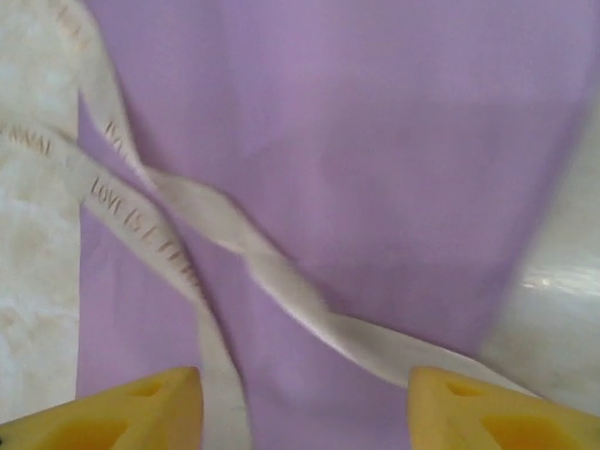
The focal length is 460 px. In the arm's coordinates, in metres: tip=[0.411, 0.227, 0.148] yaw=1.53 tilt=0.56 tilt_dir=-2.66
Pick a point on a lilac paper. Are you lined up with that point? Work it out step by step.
Lilac paper: pixel (371, 109)
Where the gripper would land: (377, 305)
Gap right in the picture ~ 0.000 m
Gap up in the picture ~ 0.084 m
Picture right, in the arm's axes = (cos(yaw), sin(yaw)) = (cos(1.53), sin(1.53)) = (0.041, 0.999)
Picture up, in the arm's axes = (-sin(yaw), cos(yaw)) = (-0.999, 0.041)
Move = gap right * picture right + gap up * picture up = 0.000 * (0.041, 0.999) + 0.084 * (-0.999, 0.041) = (-0.084, 0.003) m
Goal = tip + move = (0.411, 0.227) + (-0.084, 0.003) = (0.327, 0.230) m
Distance to move = sqrt((-0.084)**2 + 0.003**2) = 0.084 m
Lined up (within 0.02 m)? 0.084 >= 0.02, so no
